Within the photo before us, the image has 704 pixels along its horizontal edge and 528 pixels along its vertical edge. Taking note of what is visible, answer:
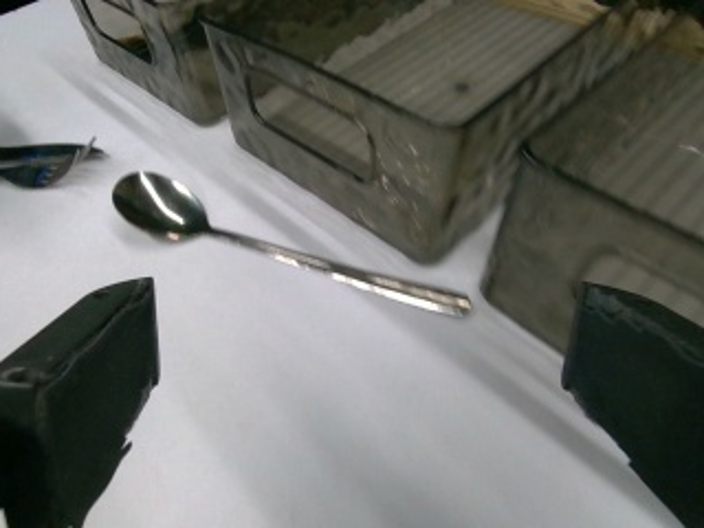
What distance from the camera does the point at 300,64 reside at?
0.635 feet

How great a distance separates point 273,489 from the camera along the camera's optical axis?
0.166 meters

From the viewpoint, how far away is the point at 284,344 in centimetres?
20.1

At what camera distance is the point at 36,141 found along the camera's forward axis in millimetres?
301

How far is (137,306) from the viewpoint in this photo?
77mm

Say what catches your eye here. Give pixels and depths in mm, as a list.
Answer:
- spoon (166, 210): 237 mm

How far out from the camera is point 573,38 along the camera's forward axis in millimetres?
194

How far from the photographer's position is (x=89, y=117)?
0.314 metres

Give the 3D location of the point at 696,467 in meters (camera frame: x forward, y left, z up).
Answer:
(0.068, -0.046, -0.028)

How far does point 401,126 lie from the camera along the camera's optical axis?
0.174m

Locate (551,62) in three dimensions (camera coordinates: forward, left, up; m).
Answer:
(0.187, -0.075, 0.076)

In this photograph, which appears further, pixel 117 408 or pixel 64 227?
pixel 64 227

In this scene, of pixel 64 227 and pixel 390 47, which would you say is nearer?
pixel 64 227

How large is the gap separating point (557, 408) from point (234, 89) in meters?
0.208

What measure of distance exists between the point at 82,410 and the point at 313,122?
252mm

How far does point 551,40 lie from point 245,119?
222mm

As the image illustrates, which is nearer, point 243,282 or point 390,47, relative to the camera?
point 243,282

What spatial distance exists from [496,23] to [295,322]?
11.06 inches
